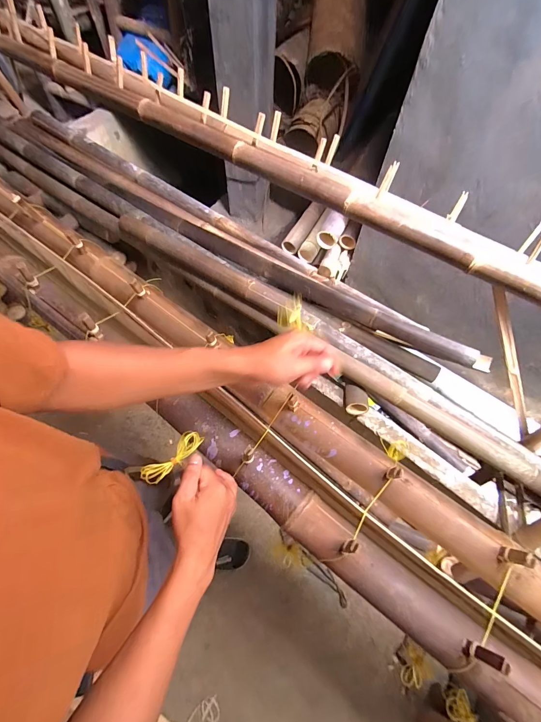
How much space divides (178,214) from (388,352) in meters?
1.18

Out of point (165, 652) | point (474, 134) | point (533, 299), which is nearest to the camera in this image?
point (165, 652)

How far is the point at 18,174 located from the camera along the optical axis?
1.68 metres

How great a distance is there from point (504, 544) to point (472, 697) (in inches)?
34.79

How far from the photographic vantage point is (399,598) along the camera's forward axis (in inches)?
16.94

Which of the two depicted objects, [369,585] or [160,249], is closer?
[369,585]

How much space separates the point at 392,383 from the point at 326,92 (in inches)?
62.19

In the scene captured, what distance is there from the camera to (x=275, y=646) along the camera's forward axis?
117.8cm

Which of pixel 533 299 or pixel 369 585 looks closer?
pixel 369 585

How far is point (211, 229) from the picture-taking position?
1482mm

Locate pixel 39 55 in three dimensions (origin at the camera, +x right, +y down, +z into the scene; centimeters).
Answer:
(-81.9, -108.6, 114.2)

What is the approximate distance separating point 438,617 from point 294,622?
103.0 centimetres

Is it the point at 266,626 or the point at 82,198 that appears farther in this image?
the point at 82,198

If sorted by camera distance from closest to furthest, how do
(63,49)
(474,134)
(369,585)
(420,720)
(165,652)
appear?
(165,652) < (369,585) < (474,134) < (420,720) < (63,49)

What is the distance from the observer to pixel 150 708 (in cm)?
31.6

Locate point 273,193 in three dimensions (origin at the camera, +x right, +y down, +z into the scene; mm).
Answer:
(20, -1179, 2242)

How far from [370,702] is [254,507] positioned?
73.3 centimetres

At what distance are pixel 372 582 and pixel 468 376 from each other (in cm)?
121.0

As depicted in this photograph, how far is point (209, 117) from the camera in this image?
3.033ft

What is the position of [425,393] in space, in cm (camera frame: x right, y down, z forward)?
(53.2, 11.0, 109.1)

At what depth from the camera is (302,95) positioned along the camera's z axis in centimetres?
167.4

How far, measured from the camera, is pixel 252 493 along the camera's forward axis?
0.51 meters

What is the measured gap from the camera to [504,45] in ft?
2.17
